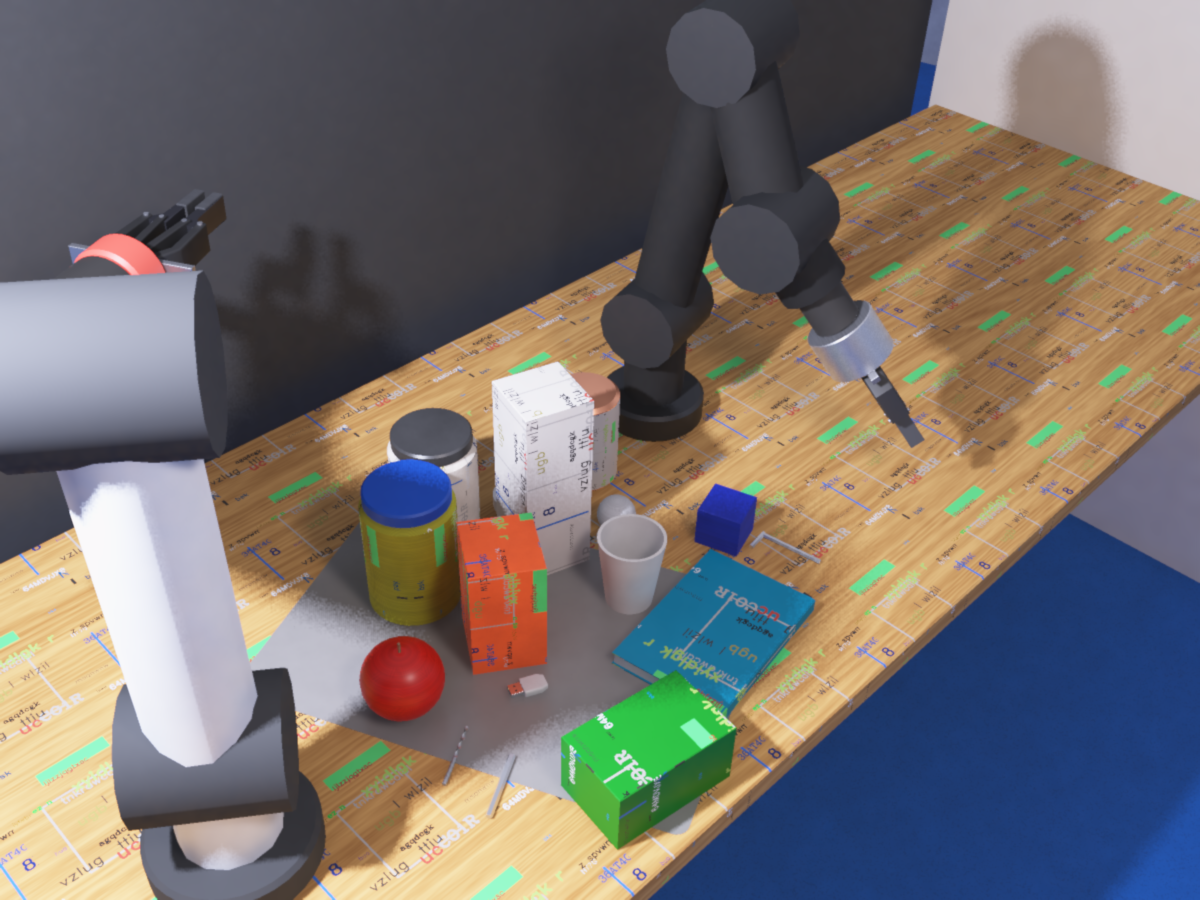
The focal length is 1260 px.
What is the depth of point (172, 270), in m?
1.030
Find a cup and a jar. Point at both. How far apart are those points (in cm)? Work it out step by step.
Cup: pixel (628, 575), depth ≈ 116.7 cm
Jar: pixel (410, 542), depth ≈ 111.7 cm
Offset in the image plane ≈ 19.7 cm
Depth offset = 116.7 - 111.7 = 5.0 cm
Distance = √(offset in the image plane² + depth offset²) = √(19.7² + 5.0²) = 20.3 cm
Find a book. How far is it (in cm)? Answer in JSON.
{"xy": [716, 630], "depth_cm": 117.6}
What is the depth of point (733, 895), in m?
1.707
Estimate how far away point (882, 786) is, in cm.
185.2
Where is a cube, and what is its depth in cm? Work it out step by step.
Position in the image: (725, 519)
Opposite edges: (715, 548), (734, 490)
Size in pixels = √((734 - 715)² + (548 - 490)²) = 61 px
Actual size ≈ 6.2 cm
Distance = focal length · actual size / size in pixels = 1260 · 6.2 / 61 = 128.1 cm
